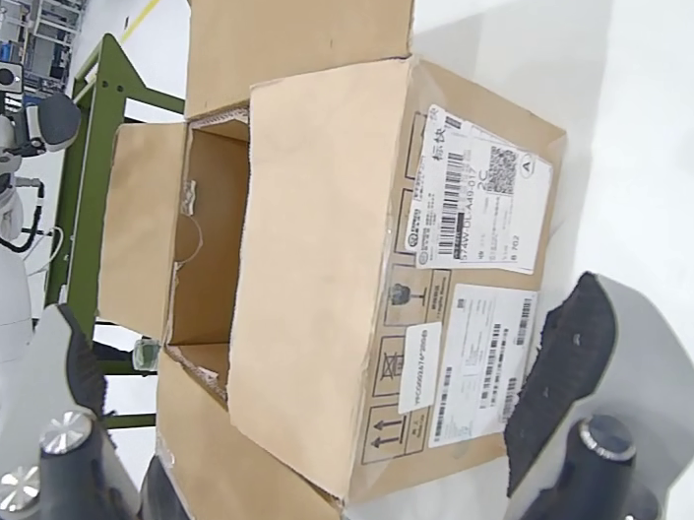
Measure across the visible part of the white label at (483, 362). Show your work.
Actual size ≈ 9.9 cm
Opposite edges: (470, 438), (496, 288)
Size in the image = sqrt((496 - 470)^2 + (438 - 288)^2) = 152 px
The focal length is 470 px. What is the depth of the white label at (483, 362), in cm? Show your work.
Distance from the camera = focal length * actual size / size in the image = 470 * 9.9 / 152 = 30.6 cm
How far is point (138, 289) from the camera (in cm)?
50.1
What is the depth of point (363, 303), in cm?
23.9
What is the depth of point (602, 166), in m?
0.303
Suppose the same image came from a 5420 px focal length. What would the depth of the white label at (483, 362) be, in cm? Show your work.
Distance from the camera = focal length * actual size / size in the image = 5420 * 9.9 / 152 = 353.0 cm
